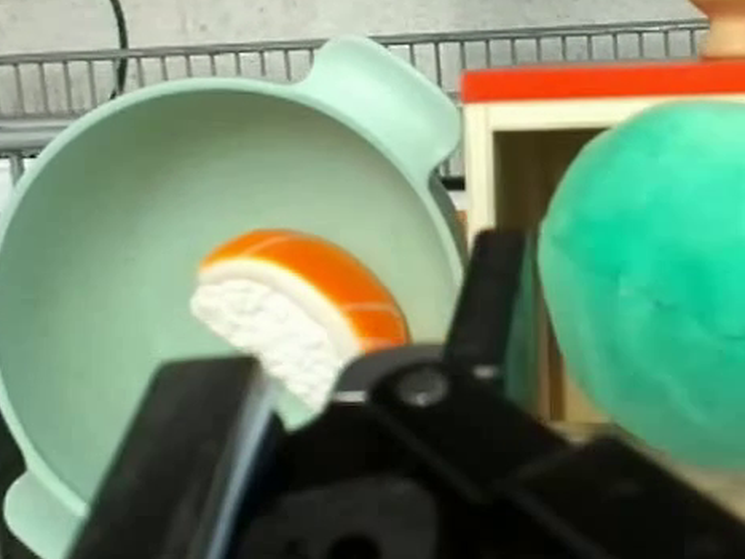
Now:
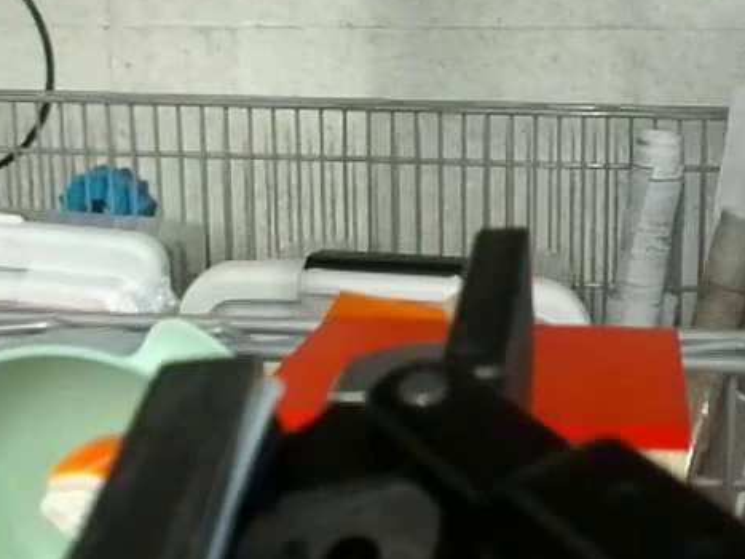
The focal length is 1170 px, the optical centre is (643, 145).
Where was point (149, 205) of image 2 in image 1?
hidden
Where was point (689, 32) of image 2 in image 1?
out of view
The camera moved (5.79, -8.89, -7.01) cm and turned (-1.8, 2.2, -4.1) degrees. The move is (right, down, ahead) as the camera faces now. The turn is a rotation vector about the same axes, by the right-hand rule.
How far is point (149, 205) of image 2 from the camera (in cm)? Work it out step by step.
In image 1: hidden, so can't triangulate
Estimated depth ≈ 106.1 cm
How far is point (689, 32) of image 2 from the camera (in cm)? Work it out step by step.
In image 1: out of view, so can't triangulate
Estimated depth ≈ 106.8 cm
